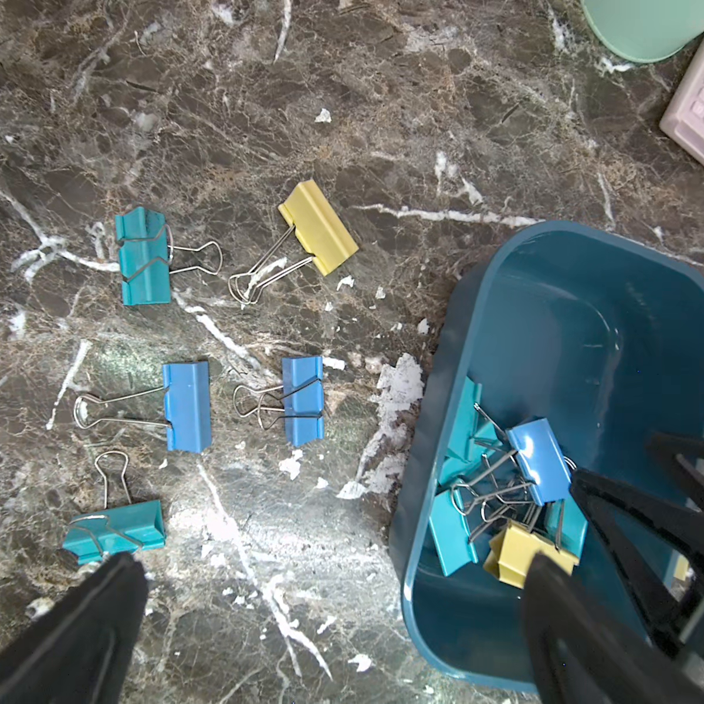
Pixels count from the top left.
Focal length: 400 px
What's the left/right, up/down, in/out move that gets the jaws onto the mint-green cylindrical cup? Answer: 21.6 centimetres to the right; 14.9 centimetres up; 26.9 centimetres forward
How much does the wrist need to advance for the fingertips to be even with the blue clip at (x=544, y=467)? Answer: about 13.9 centimetres
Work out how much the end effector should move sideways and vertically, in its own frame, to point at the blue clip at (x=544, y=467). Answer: 14.3 centimetres to the right; 9.5 centimetres down
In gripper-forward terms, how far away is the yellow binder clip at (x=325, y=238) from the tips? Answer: about 18.4 centimetres
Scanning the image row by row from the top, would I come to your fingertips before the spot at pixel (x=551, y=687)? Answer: yes
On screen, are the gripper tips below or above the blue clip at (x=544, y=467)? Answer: below
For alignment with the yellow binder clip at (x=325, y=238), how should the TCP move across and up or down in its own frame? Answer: 0.3 centimetres to the left; 3.6 centimetres up
